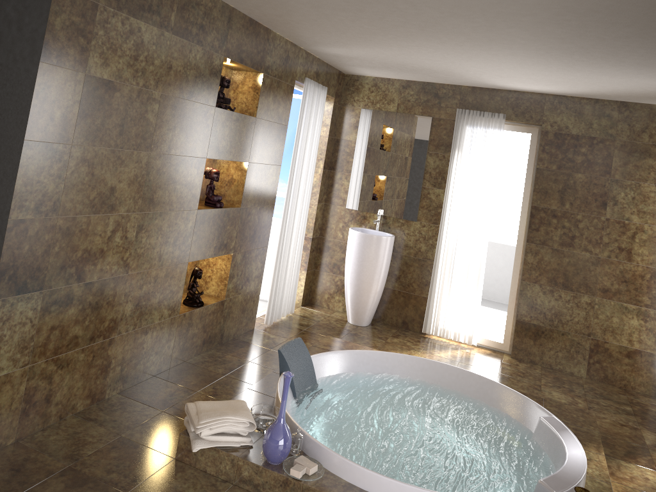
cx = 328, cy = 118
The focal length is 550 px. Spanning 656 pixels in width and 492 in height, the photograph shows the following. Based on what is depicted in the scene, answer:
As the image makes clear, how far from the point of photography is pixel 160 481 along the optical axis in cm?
251

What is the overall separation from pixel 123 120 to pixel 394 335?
11.5ft

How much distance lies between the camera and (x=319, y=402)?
3.37 m

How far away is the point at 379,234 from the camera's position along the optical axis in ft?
18.6

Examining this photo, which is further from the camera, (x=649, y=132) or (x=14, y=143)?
(x=649, y=132)

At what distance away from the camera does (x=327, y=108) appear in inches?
232

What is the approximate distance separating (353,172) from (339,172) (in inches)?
6.1

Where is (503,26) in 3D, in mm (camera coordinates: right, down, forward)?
(1048, -549, 3300)

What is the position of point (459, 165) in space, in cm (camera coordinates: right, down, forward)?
(130, 46, 548)

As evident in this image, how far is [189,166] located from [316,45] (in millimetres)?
1693

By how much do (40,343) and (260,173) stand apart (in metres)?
2.14

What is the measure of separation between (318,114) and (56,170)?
10.0 feet

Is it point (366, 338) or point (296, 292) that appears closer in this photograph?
point (366, 338)

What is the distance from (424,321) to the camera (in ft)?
17.7

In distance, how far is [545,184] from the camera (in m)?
5.21

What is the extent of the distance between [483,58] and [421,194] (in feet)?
6.12

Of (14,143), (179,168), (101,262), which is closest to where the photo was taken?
(14,143)

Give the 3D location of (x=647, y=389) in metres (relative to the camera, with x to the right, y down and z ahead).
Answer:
(2.73, 2.31, 4.72)

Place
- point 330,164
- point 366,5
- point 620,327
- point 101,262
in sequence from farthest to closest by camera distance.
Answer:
point 330,164 → point 620,327 → point 366,5 → point 101,262

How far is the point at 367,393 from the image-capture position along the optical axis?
3.62 meters

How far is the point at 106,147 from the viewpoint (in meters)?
2.93

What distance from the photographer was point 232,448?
2.65 metres

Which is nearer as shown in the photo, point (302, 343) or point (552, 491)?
point (552, 491)
